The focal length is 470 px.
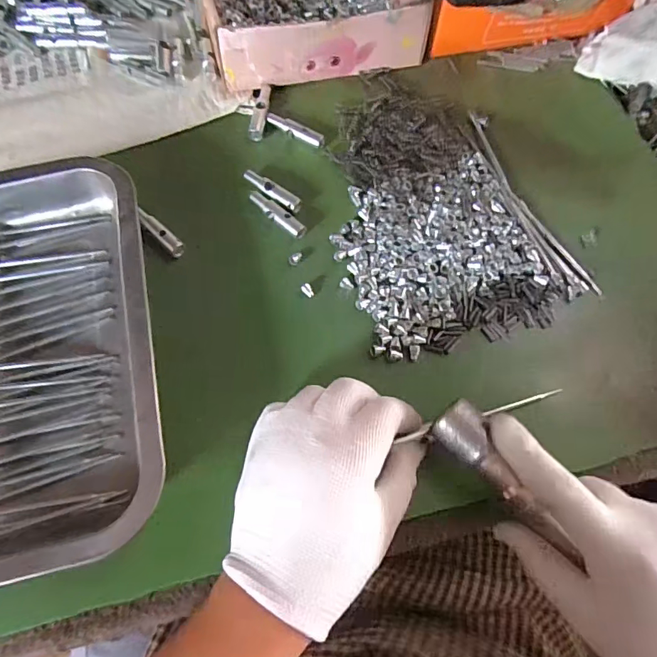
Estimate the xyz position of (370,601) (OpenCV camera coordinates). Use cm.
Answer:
(3.5, 22.5, 38.6)

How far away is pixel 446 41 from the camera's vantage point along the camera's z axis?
16.03 inches

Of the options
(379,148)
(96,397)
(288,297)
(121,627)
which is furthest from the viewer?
(379,148)

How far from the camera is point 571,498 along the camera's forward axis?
229mm

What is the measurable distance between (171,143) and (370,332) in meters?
0.222

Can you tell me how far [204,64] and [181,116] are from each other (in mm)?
54

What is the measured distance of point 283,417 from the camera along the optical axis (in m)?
0.258

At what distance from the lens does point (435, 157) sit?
0.367 m

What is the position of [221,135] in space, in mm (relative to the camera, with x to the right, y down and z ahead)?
(-87, -157, 380)

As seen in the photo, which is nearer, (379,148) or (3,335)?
(3,335)

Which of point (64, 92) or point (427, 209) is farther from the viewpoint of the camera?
point (64, 92)

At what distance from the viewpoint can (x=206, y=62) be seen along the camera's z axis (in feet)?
1.310

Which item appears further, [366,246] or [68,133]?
[68,133]

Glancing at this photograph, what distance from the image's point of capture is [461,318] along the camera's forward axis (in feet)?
1.052

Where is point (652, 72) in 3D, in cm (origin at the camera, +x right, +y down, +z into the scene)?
(25.9, -20.5, 37.3)

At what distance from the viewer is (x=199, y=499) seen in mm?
278

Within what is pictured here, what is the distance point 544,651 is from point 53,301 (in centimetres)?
45.0

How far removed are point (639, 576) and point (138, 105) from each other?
45.7 centimetres

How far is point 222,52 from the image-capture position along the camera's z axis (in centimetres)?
36.3

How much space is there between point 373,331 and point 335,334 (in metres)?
0.027

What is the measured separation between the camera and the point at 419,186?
35.6cm

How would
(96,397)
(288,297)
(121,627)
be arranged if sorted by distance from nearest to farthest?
1. (121,627)
2. (96,397)
3. (288,297)

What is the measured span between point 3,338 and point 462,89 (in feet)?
1.345
